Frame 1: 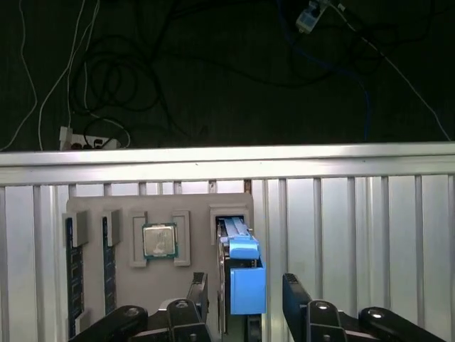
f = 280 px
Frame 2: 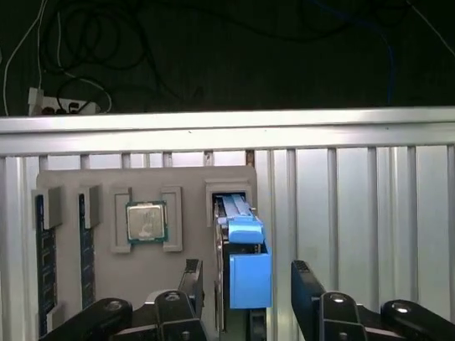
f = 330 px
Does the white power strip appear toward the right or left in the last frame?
left
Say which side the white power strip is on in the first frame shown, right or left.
left
